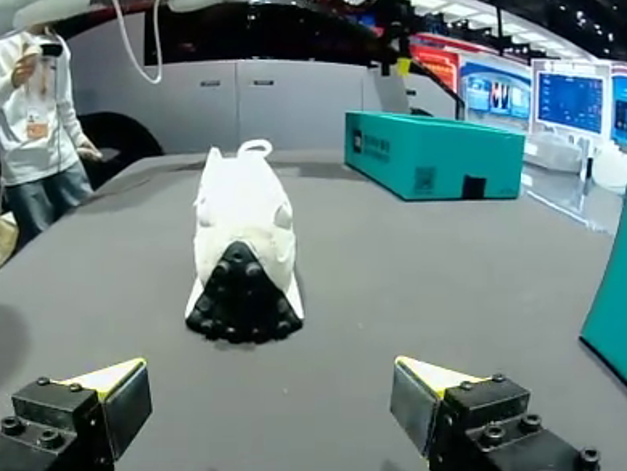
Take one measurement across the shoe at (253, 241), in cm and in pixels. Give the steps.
Real size ≈ 7.1 cm
Edge pixels: (193, 241), (295, 241)
Size in pixels = 295 - 193 = 102 px
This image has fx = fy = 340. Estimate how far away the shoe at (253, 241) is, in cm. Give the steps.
Distance = focal length × real size / size in pixels = 340 × 7.1 / 102 = 23.7 cm
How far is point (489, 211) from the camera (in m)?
0.52
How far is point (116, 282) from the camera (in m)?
0.33
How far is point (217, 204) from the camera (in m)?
0.23
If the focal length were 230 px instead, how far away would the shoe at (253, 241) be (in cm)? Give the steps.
Distance = focal length × real size / size in pixels = 230 × 7.1 / 102 = 16.0 cm
